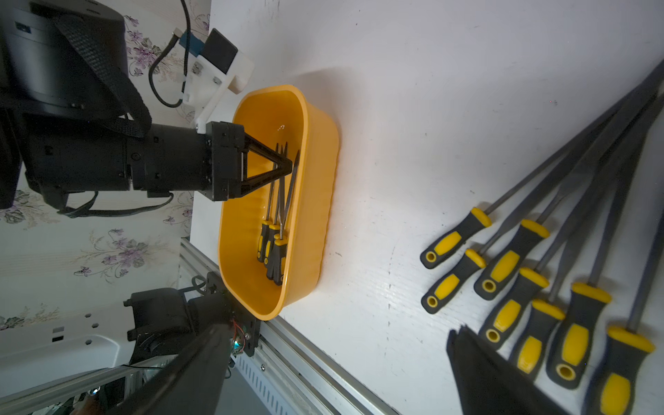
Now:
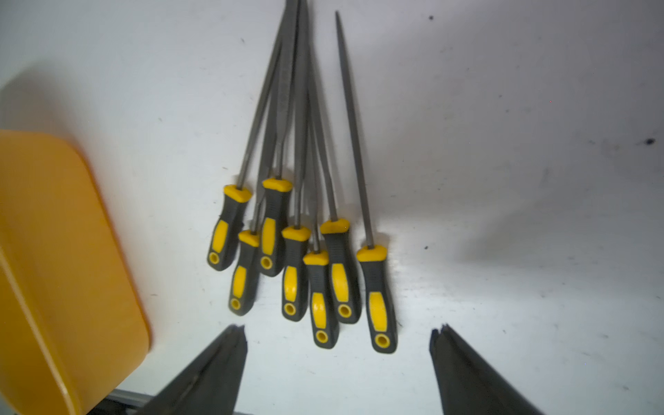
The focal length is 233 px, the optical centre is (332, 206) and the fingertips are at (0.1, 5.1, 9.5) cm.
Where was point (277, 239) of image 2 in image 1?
[512, 273]
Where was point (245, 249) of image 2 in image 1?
[467, 264]
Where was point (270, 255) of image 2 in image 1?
[497, 281]
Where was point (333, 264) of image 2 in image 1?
[575, 324]
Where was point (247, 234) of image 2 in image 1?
[474, 253]
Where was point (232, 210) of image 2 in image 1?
[471, 228]
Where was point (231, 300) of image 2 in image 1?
[428, 297]
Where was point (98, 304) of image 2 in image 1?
[310, 242]
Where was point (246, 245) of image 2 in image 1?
[471, 262]
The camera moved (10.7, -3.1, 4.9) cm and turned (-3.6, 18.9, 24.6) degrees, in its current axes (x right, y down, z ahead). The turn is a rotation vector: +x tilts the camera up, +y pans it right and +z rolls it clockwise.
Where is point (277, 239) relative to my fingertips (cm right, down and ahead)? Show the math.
In image 1: (512, 273)
Lens distortion: small
Corrected for the turn = (512, 273) rotated by (3.6, -18.9, -24.6) degrees = (418, 196)
Disparity in x = 418 - 277 = 141 px
Pixels from centre = 418 - 332 = 86 px
Depth = (focal length * move right - pixels from centre * move ahead) / disparity = (233 * 10.7 - 86 * 4.9) / 141 = (2493.1 - 421.4) / 141 = 2071.7 / 141 = 14.7 cm
Right of the camera = (x - centre x) * depth / focal length = (277 - 332) * 14.7 / 233 = -3.5 cm
Down from the camera = (y - centre y) * depth / focal length = (239 - 206) * 14.7 / 233 = 2.1 cm
From the fingertips = (right, down, depth) - fingertips = (-3.5, 2.1, 14.7) - (0.1, 5.1, 9.5) = (-3.6, -3.0, 5.2) cm
Would closing now pinch that exact spot? no
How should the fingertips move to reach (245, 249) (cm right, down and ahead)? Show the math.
In image 1: (467, 264)
Lens distortion: small
Corrected for the turn = (467, 264) rotated by (3.6, -18.9, -24.6) degrees = (386, 205)
Disparity in x = 386 - 245 = 141 px
Pixels from centre = 386 - 332 = 54 px
Depth = (focal length * move right - pixels from centre * move ahead) / disparity = (233 * 10.7 - 54 * 4.9) / 141 = (2493.1 - 264.6) / 141 = 2228.5 / 141 = 15.8 cm
Right of the camera ≈ -5.9 cm
Down from the camera ≈ 2.7 cm
From the fingertips = (right, down, depth) - fingertips = (-5.9, 2.7, 15.8) - (0.1, 5.1, 9.5) = (-6.0, -2.4, 6.3) cm
Would closing now pinch that exact spot? no
